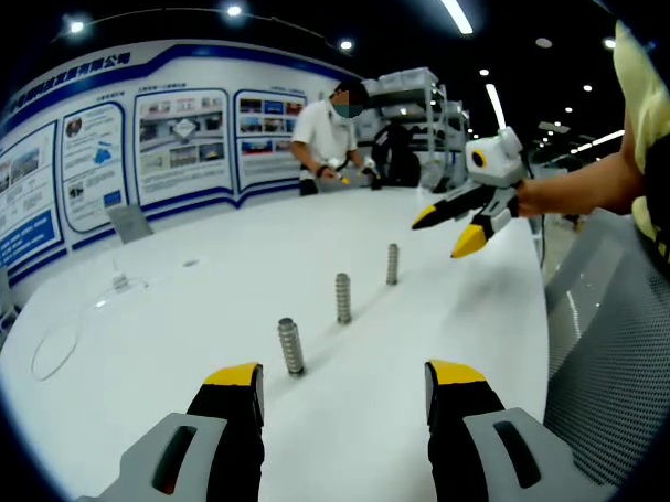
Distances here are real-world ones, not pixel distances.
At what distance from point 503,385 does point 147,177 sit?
229.0 centimetres

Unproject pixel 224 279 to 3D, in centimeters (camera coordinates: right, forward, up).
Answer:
(-18.8, 36.6, -4.8)

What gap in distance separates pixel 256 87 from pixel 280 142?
0.71m

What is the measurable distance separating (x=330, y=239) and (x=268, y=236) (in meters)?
0.17

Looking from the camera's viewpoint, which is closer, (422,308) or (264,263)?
(422,308)

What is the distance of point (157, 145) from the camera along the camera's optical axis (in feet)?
4.65

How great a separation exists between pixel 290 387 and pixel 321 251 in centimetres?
32.1

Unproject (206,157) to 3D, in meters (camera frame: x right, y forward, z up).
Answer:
(-1.187, 1.812, 0.873)

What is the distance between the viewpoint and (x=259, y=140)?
2162 mm

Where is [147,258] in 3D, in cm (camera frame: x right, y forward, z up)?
(-51.5, 49.0, -1.8)

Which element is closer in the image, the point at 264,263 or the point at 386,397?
the point at 386,397

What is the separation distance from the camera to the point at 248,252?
0.49 metres

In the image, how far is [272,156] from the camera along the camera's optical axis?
2.32m

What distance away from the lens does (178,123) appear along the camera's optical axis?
1.49 m

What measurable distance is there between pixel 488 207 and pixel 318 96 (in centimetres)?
299.5

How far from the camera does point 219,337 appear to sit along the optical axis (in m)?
0.23

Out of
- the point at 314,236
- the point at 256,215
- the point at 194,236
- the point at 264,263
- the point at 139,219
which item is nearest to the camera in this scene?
the point at 264,263

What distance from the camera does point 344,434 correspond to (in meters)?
0.13

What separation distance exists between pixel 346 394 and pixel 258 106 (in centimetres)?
260.3

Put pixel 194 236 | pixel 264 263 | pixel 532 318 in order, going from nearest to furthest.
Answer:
pixel 532 318 → pixel 264 263 → pixel 194 236

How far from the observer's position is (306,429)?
0.431 feet

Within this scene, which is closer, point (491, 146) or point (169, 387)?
point (169, 387)

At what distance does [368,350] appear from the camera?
20.9 centimetres
